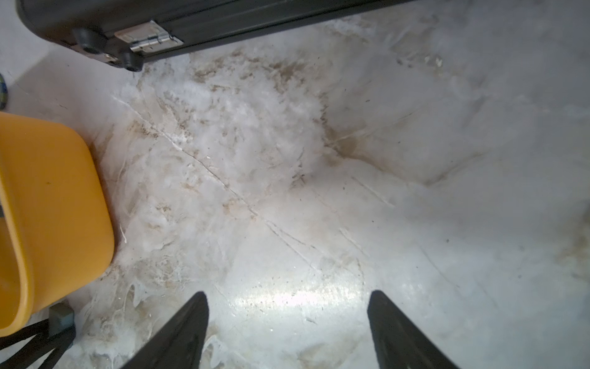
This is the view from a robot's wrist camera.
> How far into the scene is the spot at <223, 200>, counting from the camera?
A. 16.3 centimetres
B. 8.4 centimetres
A. 16.3 centimetres
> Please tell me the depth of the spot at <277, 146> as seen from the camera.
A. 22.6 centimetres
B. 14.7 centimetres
B. 14.7 centimetres
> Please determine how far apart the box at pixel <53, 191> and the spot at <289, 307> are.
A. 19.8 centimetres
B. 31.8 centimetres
A. 19.8 centimetres
